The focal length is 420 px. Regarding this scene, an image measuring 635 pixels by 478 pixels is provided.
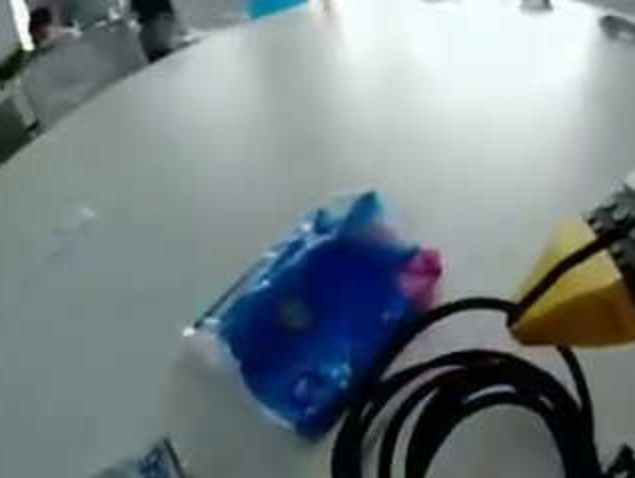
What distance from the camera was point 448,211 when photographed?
296 millimetres

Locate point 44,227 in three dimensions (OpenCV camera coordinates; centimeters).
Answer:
(-32.1, -3.0, 42.3)

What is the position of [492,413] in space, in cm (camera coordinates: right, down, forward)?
(8.2, 8.1, 17.6)

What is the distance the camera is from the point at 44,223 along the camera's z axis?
0.430m

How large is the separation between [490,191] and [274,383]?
21.6cm

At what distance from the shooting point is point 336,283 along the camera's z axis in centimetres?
23.5

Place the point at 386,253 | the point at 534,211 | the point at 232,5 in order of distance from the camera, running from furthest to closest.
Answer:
the point at 232,5
the point at 534,211
the point at 386,253

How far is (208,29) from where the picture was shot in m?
1.531

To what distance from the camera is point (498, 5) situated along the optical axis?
0.962 metres

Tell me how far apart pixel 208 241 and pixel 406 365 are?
7.26 inches

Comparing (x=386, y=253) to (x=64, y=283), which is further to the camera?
(x=64, y=283)

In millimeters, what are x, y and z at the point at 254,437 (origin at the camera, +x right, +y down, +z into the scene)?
(-34, 95, 191)

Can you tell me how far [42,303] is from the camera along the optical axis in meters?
0.316

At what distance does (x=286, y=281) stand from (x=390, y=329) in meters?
0.060

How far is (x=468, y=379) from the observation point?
14.5cm

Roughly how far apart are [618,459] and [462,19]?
908 mm

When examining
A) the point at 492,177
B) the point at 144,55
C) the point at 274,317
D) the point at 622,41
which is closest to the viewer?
the point at 274,317

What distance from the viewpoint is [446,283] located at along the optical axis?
0.797 feet

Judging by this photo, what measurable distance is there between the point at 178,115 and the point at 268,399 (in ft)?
1.601

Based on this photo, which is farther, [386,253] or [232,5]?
[232,5]

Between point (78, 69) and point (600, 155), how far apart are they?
61.35 inches

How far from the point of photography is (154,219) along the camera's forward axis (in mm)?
365

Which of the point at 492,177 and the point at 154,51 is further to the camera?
the point at 154,51
